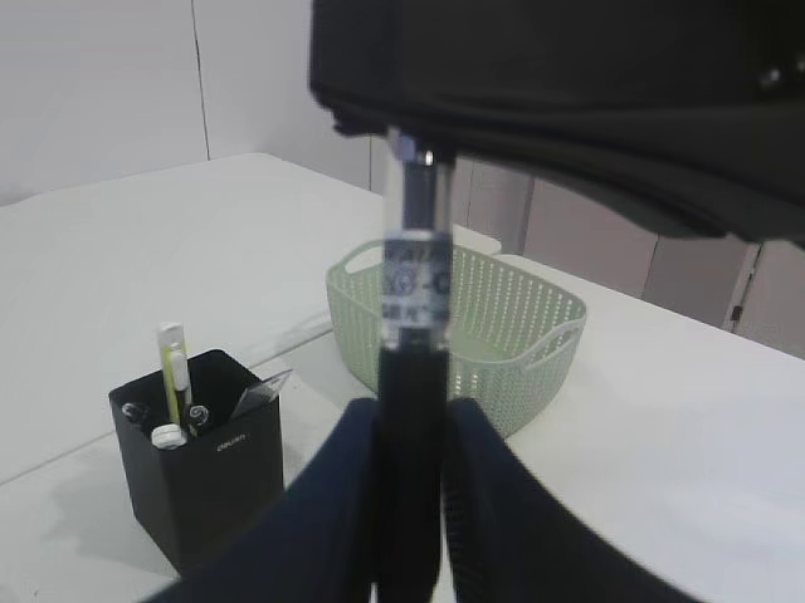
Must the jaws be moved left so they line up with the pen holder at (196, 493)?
yep
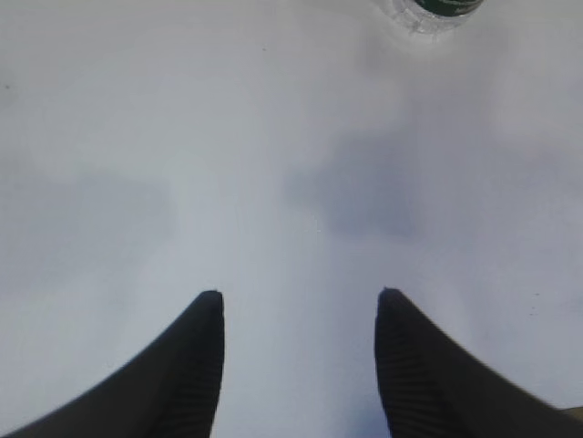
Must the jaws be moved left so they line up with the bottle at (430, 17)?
nope
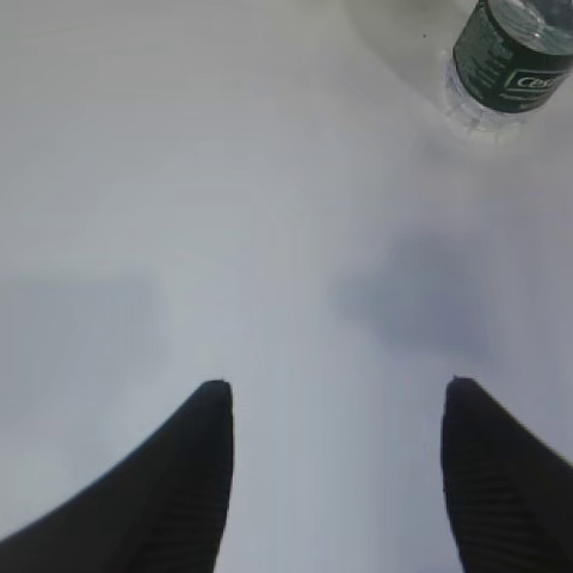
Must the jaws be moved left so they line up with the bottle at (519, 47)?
nope
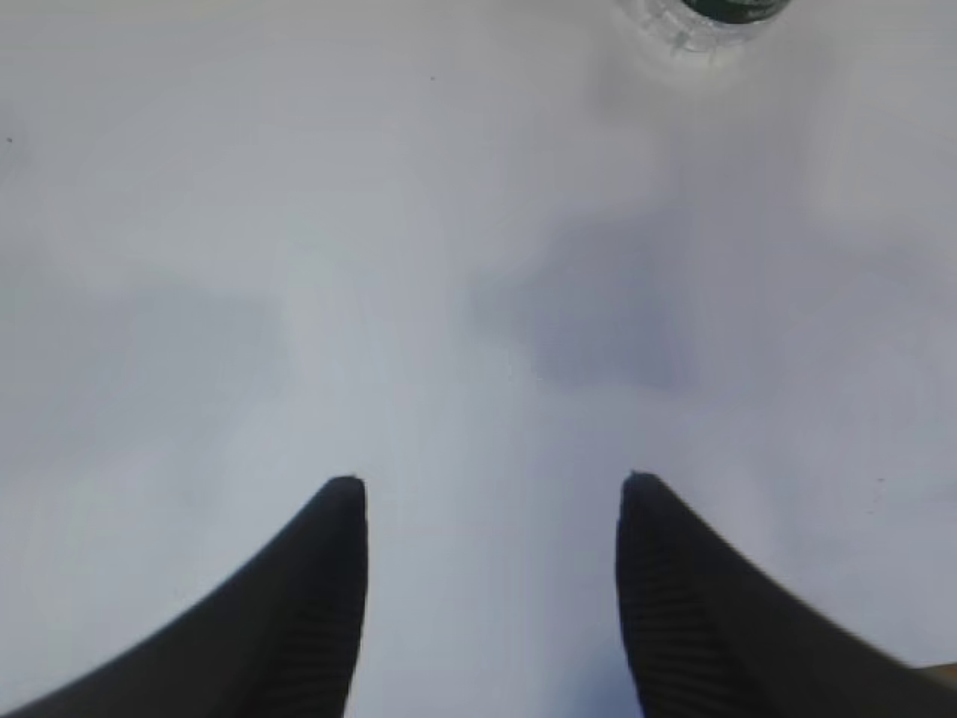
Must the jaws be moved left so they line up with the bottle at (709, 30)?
nope
